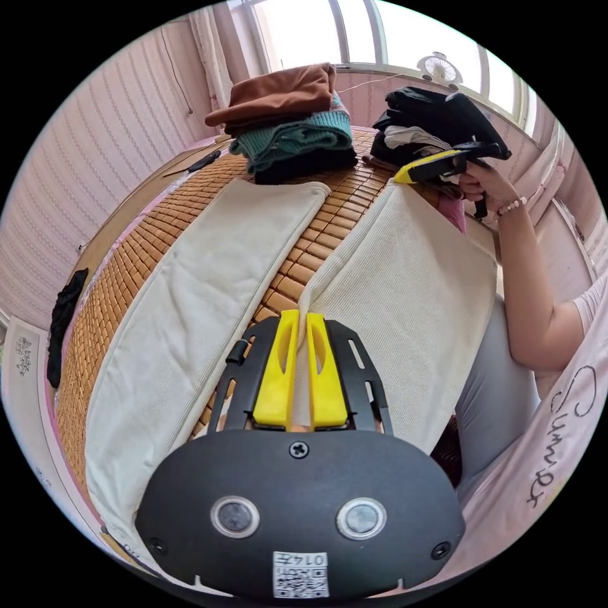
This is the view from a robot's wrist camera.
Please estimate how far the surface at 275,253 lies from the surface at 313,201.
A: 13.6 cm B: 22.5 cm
A: 13.6 cm
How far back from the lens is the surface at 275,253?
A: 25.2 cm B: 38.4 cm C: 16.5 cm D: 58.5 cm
A: 25.2 cm
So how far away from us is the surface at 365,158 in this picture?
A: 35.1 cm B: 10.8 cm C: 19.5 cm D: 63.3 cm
A: 35.1 cm
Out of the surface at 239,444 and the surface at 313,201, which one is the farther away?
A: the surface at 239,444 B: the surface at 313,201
B: the surface at 313,201
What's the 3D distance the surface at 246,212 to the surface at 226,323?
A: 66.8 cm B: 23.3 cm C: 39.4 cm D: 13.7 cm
B: 23.3 cm
